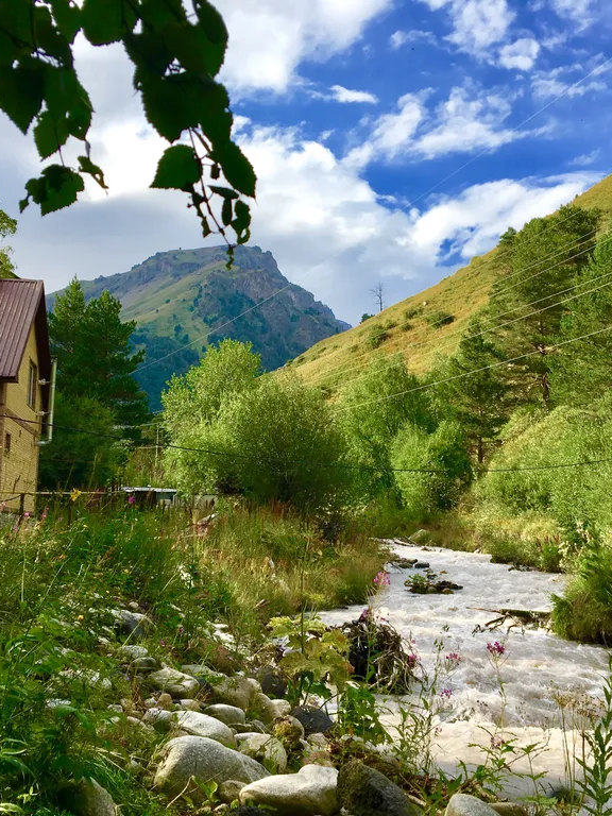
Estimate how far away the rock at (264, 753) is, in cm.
440.6
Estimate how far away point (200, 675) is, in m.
5.500
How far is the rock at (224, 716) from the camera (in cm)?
496.1
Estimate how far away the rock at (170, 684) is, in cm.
509.8
